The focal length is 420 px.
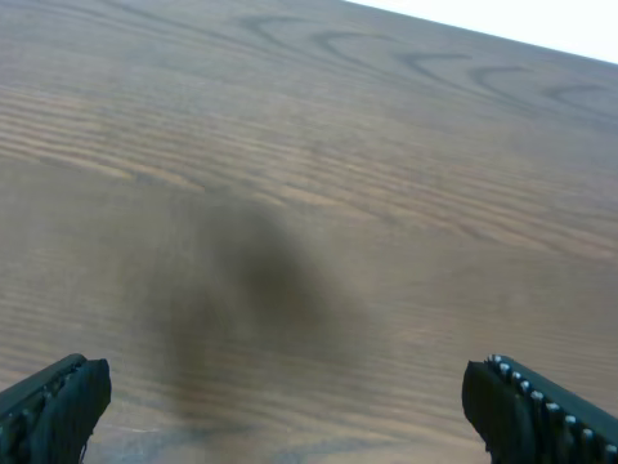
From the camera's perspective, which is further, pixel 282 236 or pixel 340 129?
pixel 340 129

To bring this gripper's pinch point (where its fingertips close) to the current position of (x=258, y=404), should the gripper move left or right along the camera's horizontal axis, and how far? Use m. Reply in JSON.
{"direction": "left", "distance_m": 0.030}

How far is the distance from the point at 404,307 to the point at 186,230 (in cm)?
19.0

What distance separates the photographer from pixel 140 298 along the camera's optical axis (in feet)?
0.992

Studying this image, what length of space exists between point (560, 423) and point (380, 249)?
0.976 feet

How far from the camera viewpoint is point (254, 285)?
327 millimetres

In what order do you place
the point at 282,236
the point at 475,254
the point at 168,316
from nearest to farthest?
the point at 168,316, the point at 282,236, the point at 475,254

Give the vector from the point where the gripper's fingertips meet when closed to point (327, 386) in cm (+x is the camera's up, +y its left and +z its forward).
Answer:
(-7.7, -1.8, 20.6)

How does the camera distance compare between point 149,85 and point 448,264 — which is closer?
point 448,264

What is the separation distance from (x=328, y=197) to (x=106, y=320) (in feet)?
0.692

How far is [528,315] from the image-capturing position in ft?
1.210

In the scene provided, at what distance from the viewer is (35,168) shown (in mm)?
337

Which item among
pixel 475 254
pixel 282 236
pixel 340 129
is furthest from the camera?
pixel 340 129

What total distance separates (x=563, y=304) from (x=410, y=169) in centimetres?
18.5

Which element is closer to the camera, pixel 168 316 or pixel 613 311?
pixel 168 316

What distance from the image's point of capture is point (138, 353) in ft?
0.928

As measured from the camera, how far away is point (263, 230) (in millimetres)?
354

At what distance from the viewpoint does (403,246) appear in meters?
0.377

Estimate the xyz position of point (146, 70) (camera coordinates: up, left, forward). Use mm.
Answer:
(166, 168, 420)

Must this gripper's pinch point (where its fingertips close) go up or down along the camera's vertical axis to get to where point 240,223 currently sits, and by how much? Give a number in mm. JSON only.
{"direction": "up", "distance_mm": 41}

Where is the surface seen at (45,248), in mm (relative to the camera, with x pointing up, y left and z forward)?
(-12, 199, 305)

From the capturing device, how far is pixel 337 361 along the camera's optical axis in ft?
1.021

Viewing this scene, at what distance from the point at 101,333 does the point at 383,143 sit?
1.031 ft

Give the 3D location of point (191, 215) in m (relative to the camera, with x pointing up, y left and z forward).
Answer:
(0.013, 0.099, 0.347)

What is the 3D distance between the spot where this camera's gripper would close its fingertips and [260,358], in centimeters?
21.5

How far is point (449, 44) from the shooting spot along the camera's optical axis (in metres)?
0.558

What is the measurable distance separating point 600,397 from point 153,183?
0.407 metres
